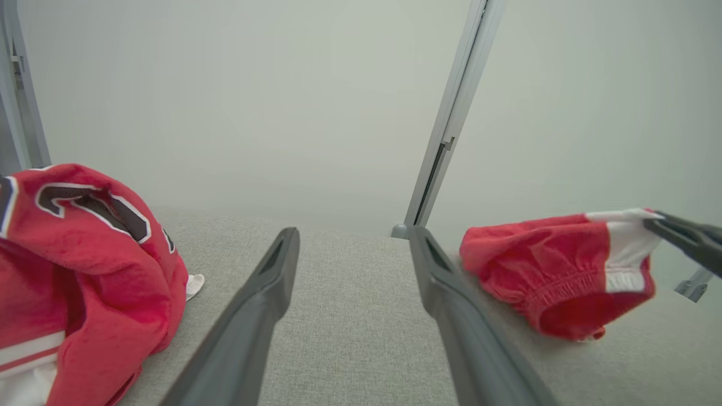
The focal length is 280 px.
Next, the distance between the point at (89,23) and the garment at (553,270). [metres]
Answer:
Somewhere around 0.904 m.
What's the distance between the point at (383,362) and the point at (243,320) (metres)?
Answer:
Roughly 0.204 m in a straight line.
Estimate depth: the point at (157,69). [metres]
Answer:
0.579 m.
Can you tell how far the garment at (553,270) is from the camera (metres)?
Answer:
About 0.240 m.
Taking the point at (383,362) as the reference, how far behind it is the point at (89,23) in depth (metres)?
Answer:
About 0.292 m.
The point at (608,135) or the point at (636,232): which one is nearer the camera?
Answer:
the point at (636,232)
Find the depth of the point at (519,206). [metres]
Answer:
It's about 0.761 m away.
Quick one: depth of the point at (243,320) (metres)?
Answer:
Its depth is about 0.066 m.
